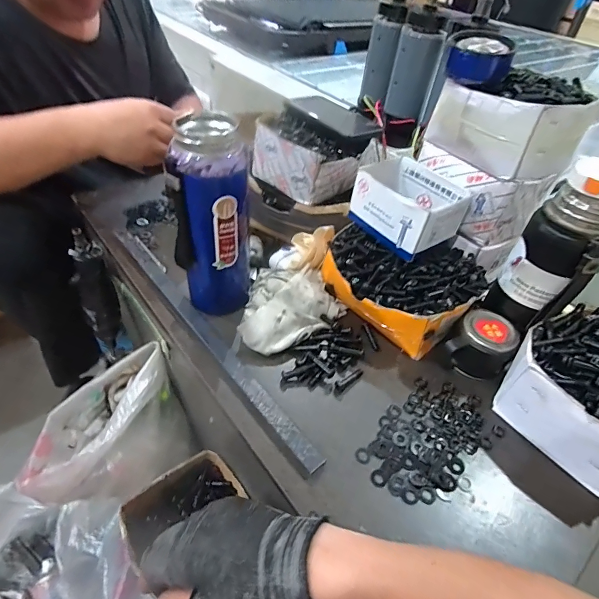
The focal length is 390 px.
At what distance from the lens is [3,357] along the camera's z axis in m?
1.196

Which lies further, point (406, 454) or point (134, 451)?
point (134, 451)

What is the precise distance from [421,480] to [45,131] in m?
0.632

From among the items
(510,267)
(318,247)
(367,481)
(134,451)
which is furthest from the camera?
(134,451)

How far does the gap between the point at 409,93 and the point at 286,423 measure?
622 millimetres

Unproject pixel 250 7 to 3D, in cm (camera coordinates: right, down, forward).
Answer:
(-17.2, -102.8, 135.8)

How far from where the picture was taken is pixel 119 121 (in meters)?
0.549

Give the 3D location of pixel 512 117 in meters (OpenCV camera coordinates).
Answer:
(0.218, -0.186, 0.394)

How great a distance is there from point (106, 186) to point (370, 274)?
51.9 centimetres

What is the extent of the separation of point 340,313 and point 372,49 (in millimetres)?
526

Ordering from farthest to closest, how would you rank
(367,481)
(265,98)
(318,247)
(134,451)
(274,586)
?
(265,98)
(134,451)
(318,247)
(367,481)
(274,586)

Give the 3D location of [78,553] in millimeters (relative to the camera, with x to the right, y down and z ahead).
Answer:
(-418, 480, 730)

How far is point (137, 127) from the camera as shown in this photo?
22.14 inches

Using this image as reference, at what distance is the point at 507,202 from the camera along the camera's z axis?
44.4 cm

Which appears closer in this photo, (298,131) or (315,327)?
(315,327)

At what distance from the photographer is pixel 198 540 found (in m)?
0.295

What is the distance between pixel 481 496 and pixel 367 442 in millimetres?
110

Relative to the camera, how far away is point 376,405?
0.417 meters

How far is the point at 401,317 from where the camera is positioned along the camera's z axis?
42.7cm

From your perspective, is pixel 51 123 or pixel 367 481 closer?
pixel 367 481

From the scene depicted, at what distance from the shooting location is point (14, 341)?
118.8cm

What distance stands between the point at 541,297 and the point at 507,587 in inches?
10.83

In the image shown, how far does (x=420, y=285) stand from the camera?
1.455ft
